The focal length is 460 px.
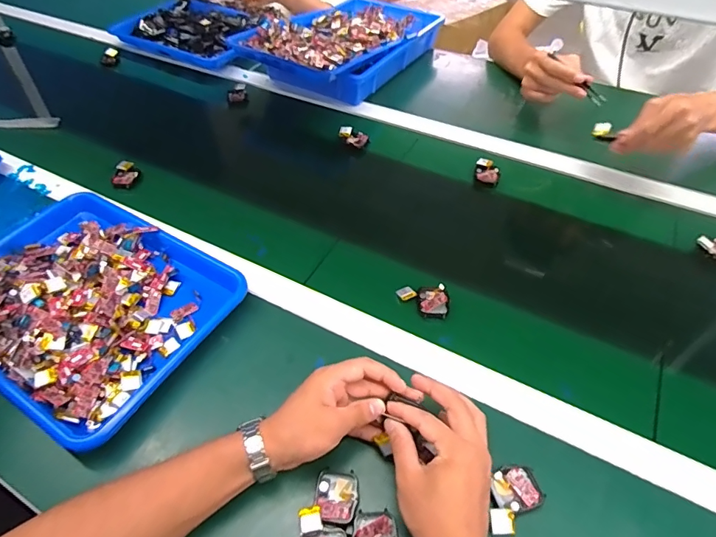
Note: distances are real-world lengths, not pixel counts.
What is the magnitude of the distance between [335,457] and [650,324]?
33.19 inches

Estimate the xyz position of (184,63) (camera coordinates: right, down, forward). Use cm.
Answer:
(-35.7, -42.1, 92.0)

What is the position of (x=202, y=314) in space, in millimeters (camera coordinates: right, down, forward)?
(-183, 54, 527)

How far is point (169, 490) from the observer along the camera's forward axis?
36.4 cm

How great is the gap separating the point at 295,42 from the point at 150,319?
563mm

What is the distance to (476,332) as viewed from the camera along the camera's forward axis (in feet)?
1.762

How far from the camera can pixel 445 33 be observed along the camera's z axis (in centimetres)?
214.3

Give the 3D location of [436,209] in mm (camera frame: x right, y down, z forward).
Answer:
(126, -95, 741)

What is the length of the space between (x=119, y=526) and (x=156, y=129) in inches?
76.11

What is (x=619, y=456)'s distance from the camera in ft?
1.450

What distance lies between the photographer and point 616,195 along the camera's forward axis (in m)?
0.770

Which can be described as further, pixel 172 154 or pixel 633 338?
pixel 172 154

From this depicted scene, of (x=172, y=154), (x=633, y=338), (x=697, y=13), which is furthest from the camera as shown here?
(x=172, y=154)

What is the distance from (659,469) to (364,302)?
1.109 ft

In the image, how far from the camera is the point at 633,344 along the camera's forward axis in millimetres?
1022

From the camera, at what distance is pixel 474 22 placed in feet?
7.117

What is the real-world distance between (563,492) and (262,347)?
330 millimetres

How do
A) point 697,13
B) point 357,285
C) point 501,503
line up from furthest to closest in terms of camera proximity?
point 357,285
point 501,503
point 697,13

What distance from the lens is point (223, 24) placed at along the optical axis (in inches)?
37.77

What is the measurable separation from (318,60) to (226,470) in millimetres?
640

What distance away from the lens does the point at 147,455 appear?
0.439 meters

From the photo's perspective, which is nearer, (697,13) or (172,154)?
(697,13)

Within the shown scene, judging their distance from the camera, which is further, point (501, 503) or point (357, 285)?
point (357, 285)
